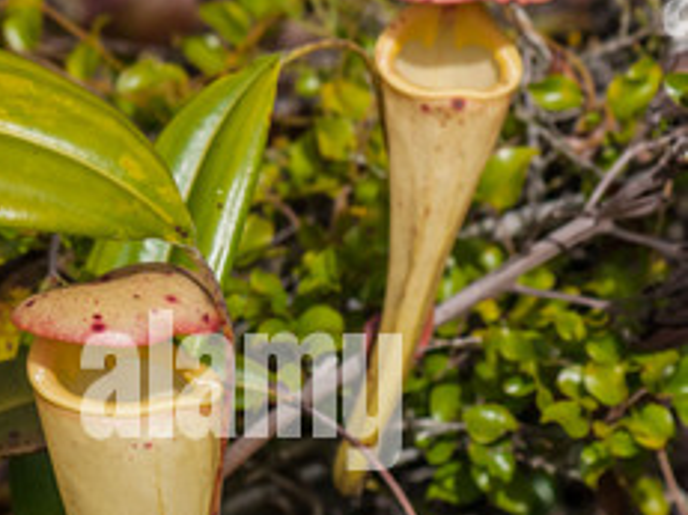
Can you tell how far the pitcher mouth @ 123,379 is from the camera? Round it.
45 cm.
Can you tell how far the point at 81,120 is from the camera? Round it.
47 cm.
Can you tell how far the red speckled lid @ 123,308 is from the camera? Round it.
43 cm.
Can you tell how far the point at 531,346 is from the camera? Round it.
60 cm.
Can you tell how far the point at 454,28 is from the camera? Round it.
56 cm.
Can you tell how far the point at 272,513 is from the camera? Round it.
71 cm.
